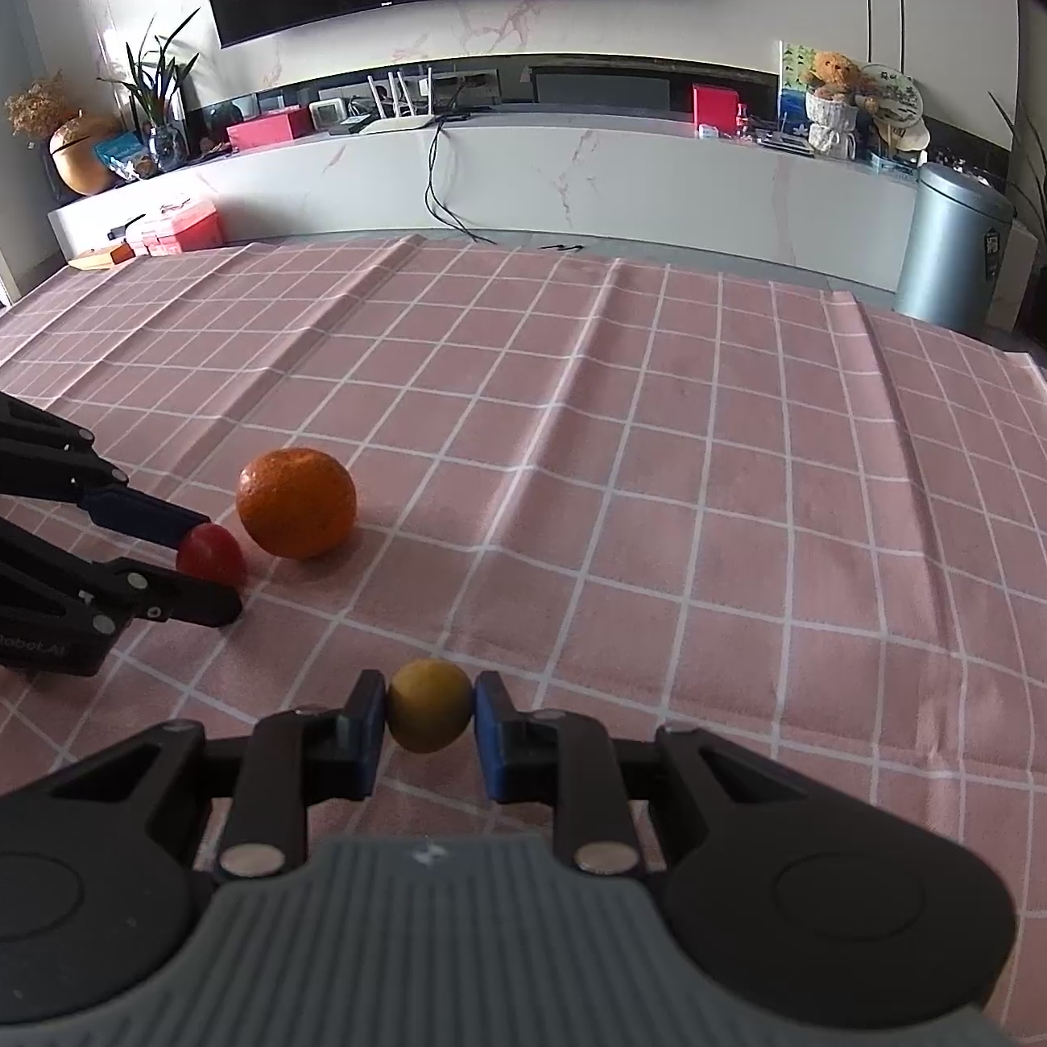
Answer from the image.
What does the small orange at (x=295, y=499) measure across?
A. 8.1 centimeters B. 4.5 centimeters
B
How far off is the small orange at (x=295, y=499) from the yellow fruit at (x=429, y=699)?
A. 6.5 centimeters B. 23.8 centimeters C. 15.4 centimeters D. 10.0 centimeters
D
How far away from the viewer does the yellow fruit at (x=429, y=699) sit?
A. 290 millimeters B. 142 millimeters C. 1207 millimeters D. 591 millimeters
B
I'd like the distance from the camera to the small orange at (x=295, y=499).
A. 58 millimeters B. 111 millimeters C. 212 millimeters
C
